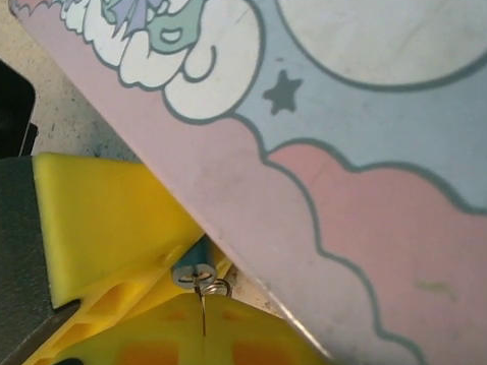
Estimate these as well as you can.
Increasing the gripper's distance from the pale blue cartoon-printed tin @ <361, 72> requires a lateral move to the left.
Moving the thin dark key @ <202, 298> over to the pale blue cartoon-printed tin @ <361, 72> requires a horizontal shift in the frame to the right.
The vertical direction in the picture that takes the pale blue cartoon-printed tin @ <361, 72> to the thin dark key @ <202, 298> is down.
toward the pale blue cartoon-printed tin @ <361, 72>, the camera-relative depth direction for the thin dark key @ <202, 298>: closer
